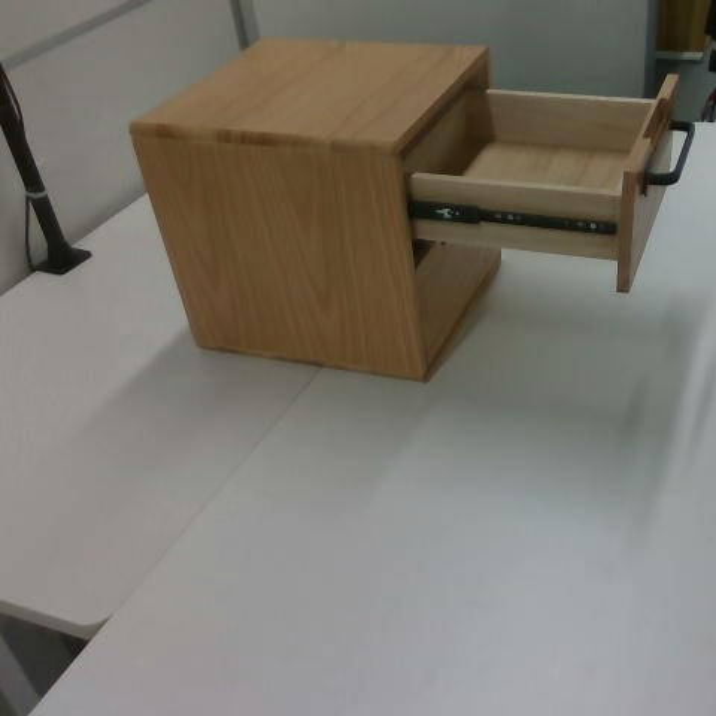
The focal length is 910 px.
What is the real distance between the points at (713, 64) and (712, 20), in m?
0.054
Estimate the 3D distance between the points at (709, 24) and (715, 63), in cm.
5.1
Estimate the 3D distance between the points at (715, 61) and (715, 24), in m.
0.039
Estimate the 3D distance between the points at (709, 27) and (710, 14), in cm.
1.3
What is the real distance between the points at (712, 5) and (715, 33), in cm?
2.9
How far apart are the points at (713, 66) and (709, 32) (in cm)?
4.5
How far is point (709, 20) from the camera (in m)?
0.958
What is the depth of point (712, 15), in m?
0.954
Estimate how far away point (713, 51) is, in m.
0.990
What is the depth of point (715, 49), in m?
0.988
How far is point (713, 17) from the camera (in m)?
0.959
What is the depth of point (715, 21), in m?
0.979
